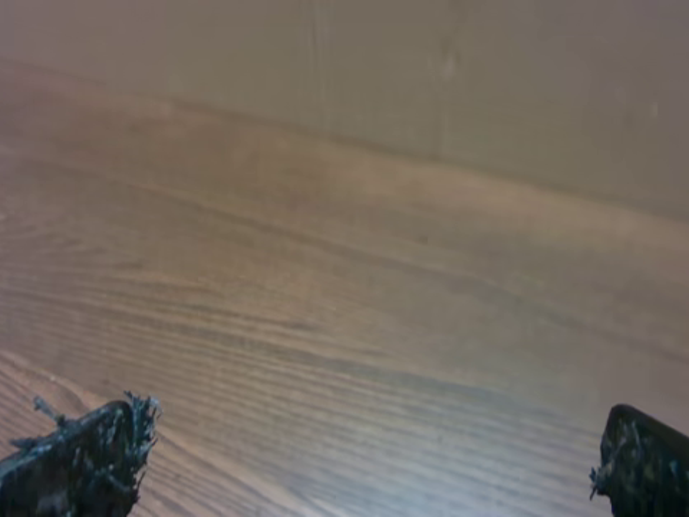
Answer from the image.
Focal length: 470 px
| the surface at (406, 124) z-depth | 52.7 cm. |
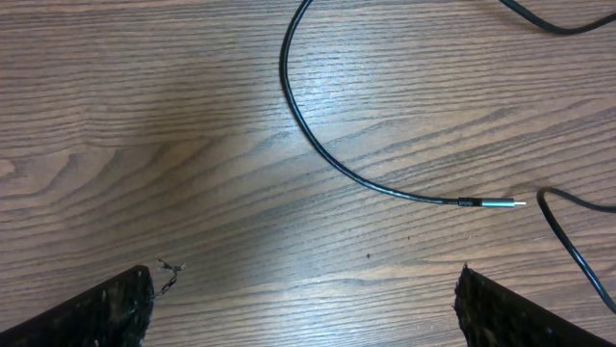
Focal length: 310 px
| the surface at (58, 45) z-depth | 20.3 cm. |
